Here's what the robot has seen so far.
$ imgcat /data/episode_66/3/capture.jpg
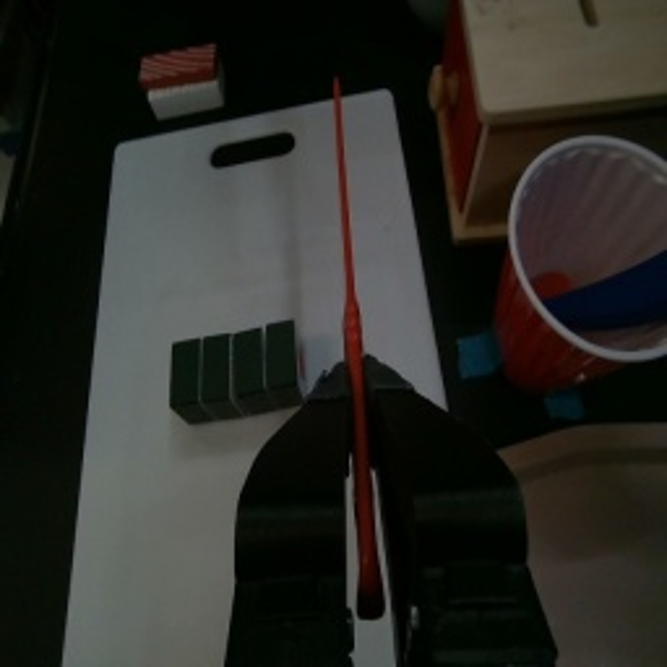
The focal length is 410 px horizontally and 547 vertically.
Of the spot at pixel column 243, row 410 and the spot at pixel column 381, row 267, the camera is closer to the spot at pixel column 243, row 410.
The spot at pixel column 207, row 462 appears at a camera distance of 29 cm.
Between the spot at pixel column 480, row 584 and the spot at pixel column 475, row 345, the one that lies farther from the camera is the spot at pixel column 475, row 345.
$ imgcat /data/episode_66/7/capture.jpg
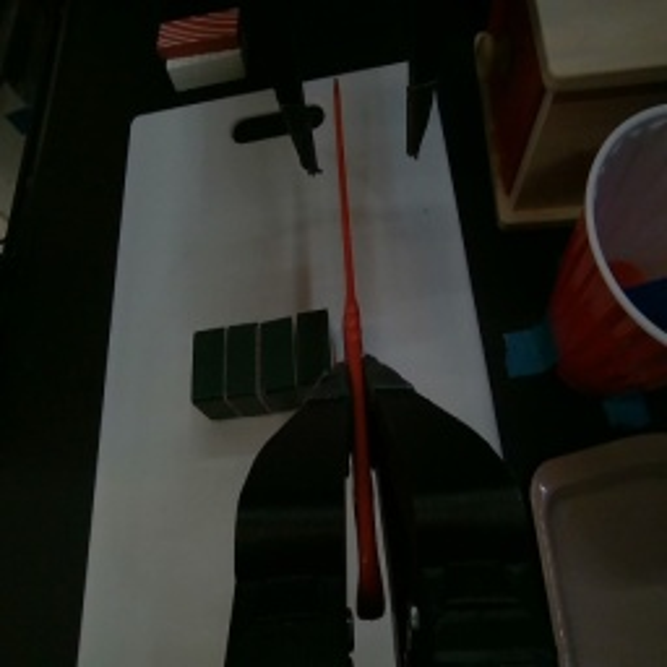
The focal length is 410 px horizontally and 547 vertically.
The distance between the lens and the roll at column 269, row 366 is 24 cm.
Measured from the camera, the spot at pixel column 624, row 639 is 22 cm away.
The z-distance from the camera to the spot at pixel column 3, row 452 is 29 cm.
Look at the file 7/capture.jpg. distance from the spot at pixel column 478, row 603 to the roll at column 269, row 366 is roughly 19 cm
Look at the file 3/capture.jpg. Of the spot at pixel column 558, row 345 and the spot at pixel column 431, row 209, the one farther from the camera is the spot at pixel column 431, row 209.
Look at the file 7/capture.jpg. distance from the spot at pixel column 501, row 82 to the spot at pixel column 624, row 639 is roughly 27 cm
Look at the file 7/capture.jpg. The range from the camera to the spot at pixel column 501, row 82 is 29 cm.
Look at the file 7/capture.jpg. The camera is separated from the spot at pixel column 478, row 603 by 7 cm.
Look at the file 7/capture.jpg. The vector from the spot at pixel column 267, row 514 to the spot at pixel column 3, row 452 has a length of 31 cm.
